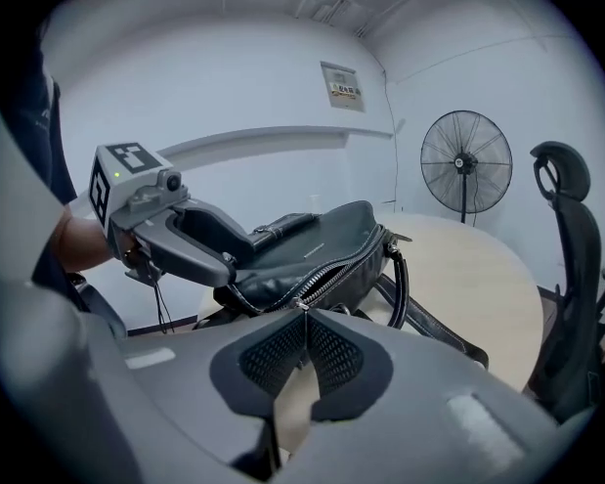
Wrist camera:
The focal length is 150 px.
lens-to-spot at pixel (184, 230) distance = 15.4 centimeters
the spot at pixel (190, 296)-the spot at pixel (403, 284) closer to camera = The spot at pixel (403, 284)
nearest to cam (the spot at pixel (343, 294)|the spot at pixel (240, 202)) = The spot at pixel (343, 294)
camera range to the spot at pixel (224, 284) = 11.3 centimeters
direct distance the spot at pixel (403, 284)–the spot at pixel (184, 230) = 28.7 centimeters
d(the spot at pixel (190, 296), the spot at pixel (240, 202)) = 100.6 centimeters
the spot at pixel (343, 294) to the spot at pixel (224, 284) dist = 11.2 centimeters
